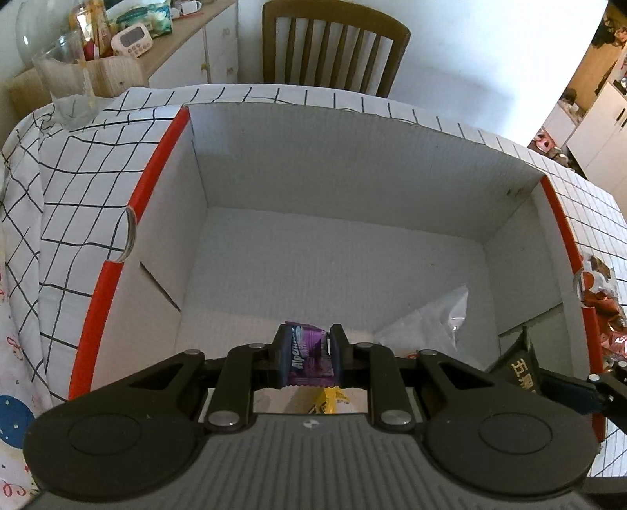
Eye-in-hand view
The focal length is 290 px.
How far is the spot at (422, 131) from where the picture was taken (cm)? 16.9
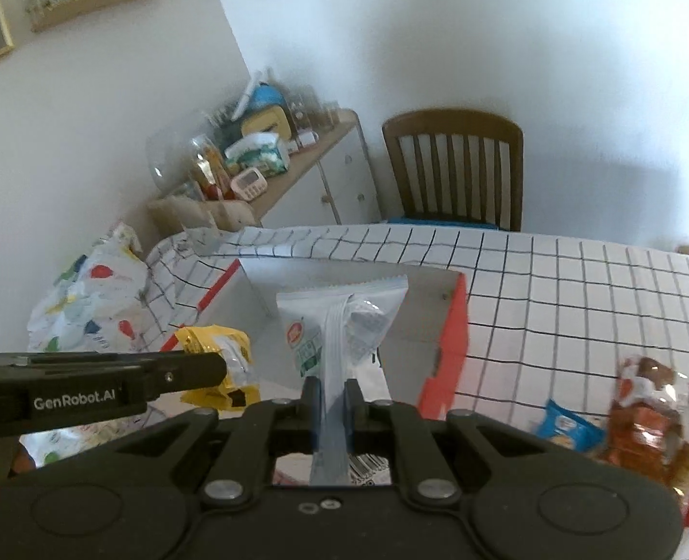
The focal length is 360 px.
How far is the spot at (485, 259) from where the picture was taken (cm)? 46.3
